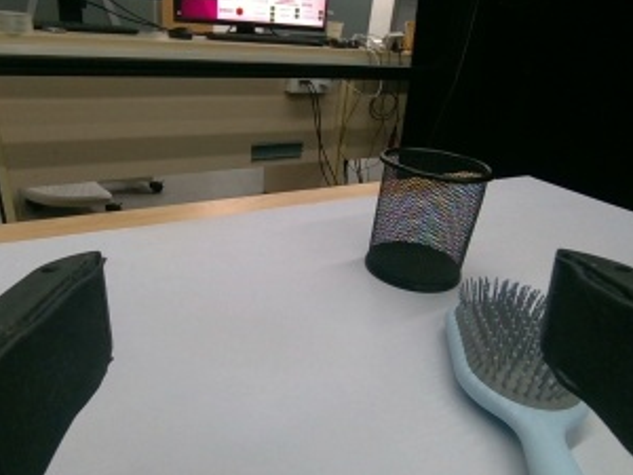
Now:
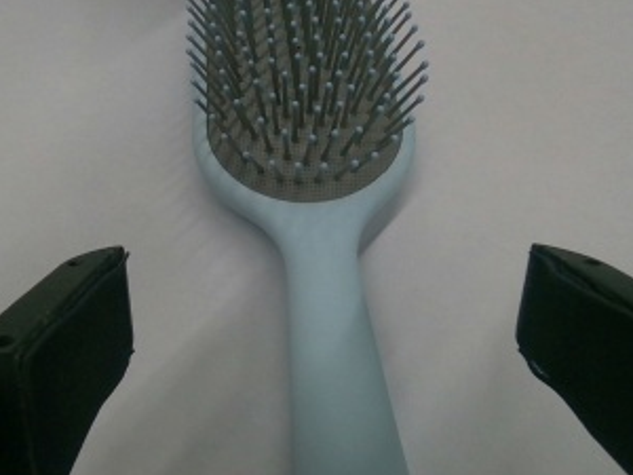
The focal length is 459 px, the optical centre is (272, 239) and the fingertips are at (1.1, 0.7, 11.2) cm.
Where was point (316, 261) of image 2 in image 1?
[543, 436]
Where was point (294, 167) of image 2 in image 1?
[523, 388]
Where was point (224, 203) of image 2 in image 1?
[476, 402]
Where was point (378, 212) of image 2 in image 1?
[572, 429]
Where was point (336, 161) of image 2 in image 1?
[549, 389]
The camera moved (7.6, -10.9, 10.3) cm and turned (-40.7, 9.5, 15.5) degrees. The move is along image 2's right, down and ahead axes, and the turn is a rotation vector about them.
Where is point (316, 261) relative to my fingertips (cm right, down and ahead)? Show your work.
Match in image 1: (543, 436)
Lens distortion: small
Without the rotation = (543, 436) rotated by (40.7, -9.5, -15.5) degrees = (445, 30)
Parallax in y = 30 - 261 = -231 px
Pixels from centre = 30 - 239 = -209 px
Depth = (focal length · move down - pixels from centre · move ahead) / parallax = (459 · (-10.9) - (-209) · 10.3) / (-231) = (-5003.1 - (-2152.7)) / (-231) = -2850.4 / (-231) = 12.3 cm
Right of the camera = (x - centre x) · depth / focal length = (316 - 272) · 12.3 / 459 = 1.2 cm
Down from the camera = (y - centre y) · depth / focal length = (261 - 239) · 12.3 / 459 = 0.6 cm
From the fingertips = (right, down, depth) - fingertips = (1.2, 0.6, 12.3) - (1.1, 0.7, 11.2) = (0.1, -0.1, 1.1) cm
Between the fingers? maybe
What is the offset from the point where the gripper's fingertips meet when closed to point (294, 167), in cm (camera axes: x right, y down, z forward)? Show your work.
Match in image 1: (523, 388)
Lens distortion: small
Without the rotation = (523, 388) rotated by (40.7, -9.5, -15.5) degrees = (429, -14)
Parallax in y = -14 - 167 = -181 px
Pixels from centre = -14 - 239 = -253 px
Depth = (focal length · move down - pixels from centre · move ahead) / parallax = (459 · (-10.9) - (-253) · 10.3) / (-181) = (-5003.1 - (-2605.9)) / (-181) = -2397.2 / (-181) = 13.2 cm
Right of the camera = (x - centre x) · depth / focal length = (294 - 272) · 13.2 / 459 = 0.6 cm
Down from the camera = (y - centre y) · depth / focal length = (167 - 239) · 13.2 / 459 = -2.1 cm
From the fingertips = (right, down, depth) - fingertips = (0.6, -2.1, 13.2) - (1.1, 0.7, 11.2) = (-0.5, -2.8, 2.0) cm
Between the fingers? no
